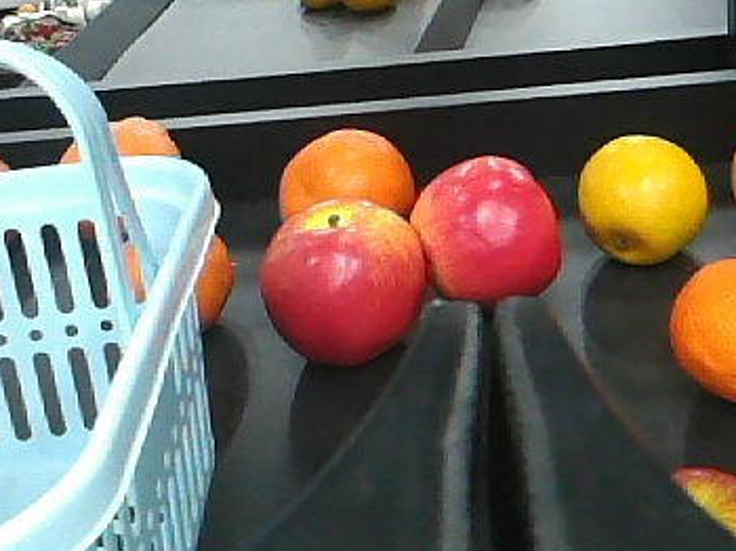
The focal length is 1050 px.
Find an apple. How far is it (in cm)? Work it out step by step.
Pixel: (345, 268)
Opposite edges: (259, 282), (425, 282)
Apparent span = 425 - 259 = 166 px
True span ≈ 9.5 cm
Depth = focal length · true span / apparent span = 1050 · 9.5 / 166 = 60.1 cm
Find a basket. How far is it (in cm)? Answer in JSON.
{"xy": [13, 436], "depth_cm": 51.8}
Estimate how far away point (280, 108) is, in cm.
92.6
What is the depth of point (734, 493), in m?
0.379
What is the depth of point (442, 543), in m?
0.072
